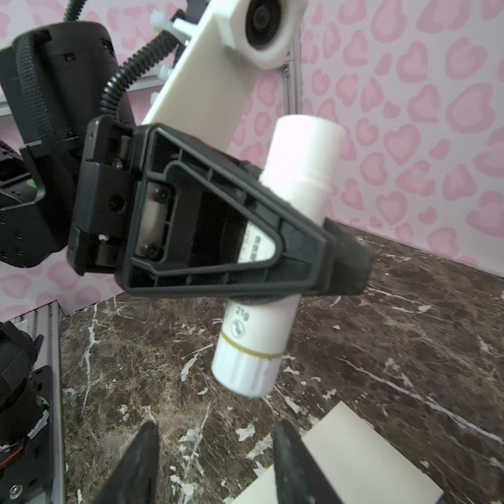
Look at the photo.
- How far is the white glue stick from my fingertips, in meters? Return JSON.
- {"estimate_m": 0.090}
